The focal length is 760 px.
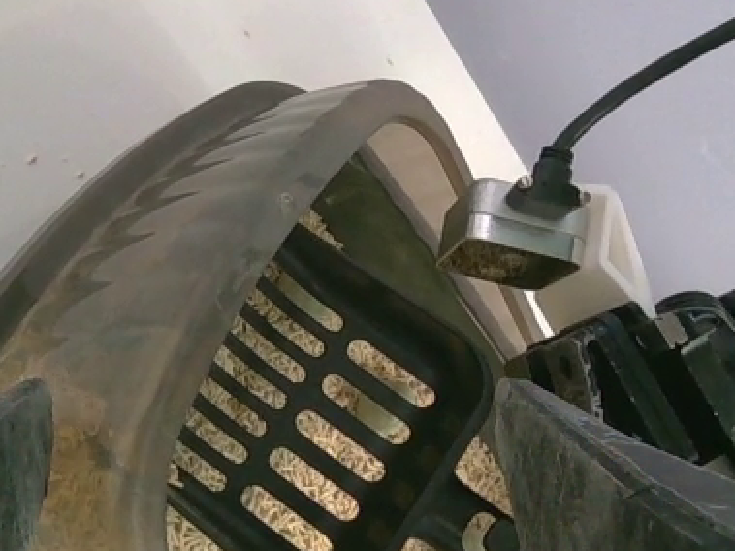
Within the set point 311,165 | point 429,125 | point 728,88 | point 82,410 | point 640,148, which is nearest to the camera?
point 82,410

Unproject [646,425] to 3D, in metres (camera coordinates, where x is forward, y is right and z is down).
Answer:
(0.233, 0.083, 0.045)

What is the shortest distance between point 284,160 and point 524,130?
0.549 metres

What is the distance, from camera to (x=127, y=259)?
17.6cm

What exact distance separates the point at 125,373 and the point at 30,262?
62 mm

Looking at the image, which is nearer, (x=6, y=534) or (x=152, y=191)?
(x=6, y=534)

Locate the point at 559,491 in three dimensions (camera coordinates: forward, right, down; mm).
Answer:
(119, 29, 33)

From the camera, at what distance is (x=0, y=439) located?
11.4 cm

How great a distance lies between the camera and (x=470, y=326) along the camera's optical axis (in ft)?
1.106

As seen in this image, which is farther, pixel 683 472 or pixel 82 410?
pixel 82 410

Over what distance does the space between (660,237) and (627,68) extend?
16.8 cm

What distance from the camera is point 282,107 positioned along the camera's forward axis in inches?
9.50

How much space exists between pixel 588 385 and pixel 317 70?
255 millimetres

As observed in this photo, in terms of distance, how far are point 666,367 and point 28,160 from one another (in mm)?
224

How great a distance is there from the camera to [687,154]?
0.678 meters

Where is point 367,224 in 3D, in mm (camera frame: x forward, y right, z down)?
(327, -1, -22)

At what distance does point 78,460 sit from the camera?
0.456ft

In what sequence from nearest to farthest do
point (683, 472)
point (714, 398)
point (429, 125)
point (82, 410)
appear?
point (683, 472)
point (82, 410)
point (714, 398)
point (429, 125)

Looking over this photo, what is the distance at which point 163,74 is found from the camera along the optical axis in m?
0.329

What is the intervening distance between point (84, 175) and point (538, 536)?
8.63 inches

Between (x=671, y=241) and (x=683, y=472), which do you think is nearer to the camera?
(x=683, y=472)

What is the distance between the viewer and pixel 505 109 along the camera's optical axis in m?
0.698

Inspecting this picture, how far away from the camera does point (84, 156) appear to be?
0.925 feet
